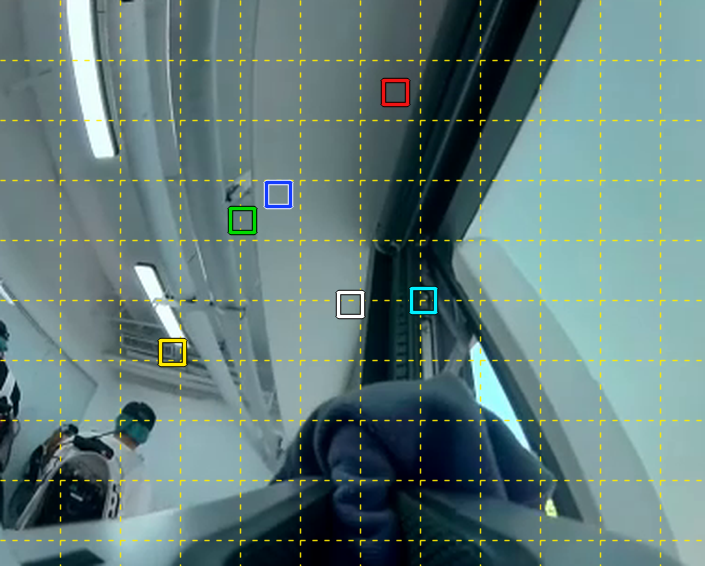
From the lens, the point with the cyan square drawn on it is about 39.1 cm away.
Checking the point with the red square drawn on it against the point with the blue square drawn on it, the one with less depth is the point with the red square drawn on it.
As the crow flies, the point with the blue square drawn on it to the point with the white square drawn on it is 33.0 cm.
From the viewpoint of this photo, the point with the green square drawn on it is 210.7 cm away.
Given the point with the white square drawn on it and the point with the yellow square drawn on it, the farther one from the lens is the point with the yellow square drawn on it.
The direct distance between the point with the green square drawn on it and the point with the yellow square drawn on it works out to 261.5 cm.
